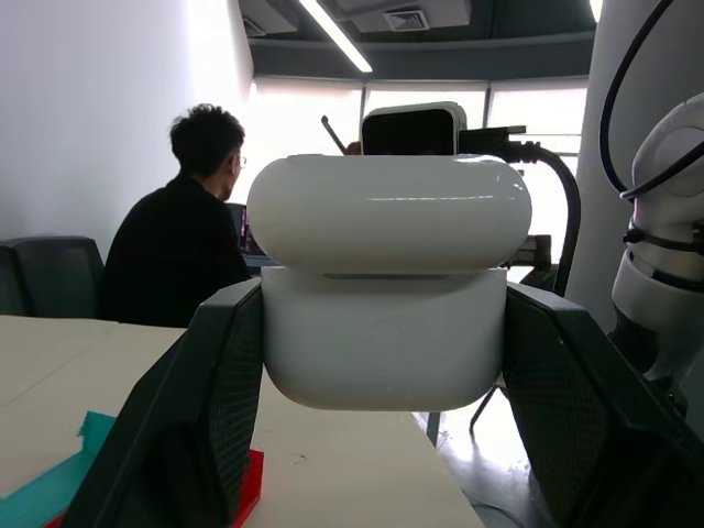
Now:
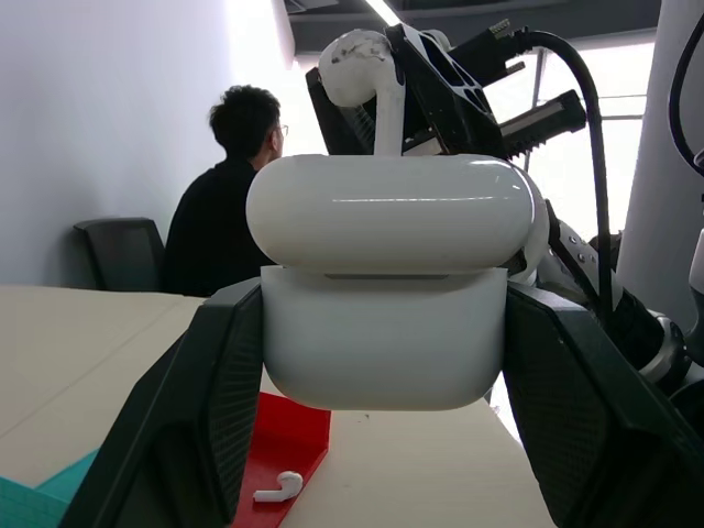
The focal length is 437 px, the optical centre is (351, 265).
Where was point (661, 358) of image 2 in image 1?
hidden
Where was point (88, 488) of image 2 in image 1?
on the gripper
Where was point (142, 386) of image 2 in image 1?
on the gripper
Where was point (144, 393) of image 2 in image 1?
on the gripper
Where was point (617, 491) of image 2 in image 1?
on the gripper
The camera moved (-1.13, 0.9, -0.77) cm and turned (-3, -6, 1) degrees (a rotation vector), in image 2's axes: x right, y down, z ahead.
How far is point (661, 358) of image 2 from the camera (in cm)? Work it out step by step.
In image 1: hidden, so can't triangulate
Depth by eye ~ 29.1 cm
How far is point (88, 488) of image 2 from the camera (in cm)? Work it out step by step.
In image 1: it moves with the camera, so can't triangulate
Depth by eye ~ 5.5 cm
